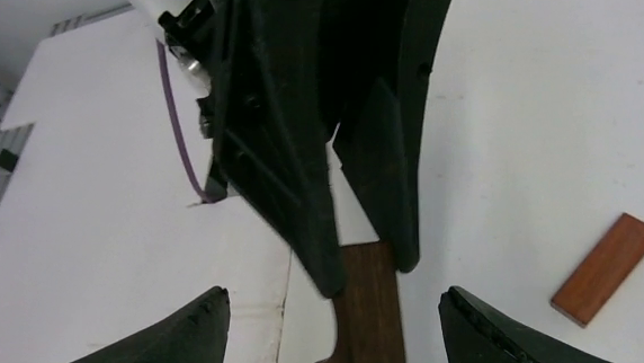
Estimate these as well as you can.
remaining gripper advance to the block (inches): 0.3
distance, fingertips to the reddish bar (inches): 10.0
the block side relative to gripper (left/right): right
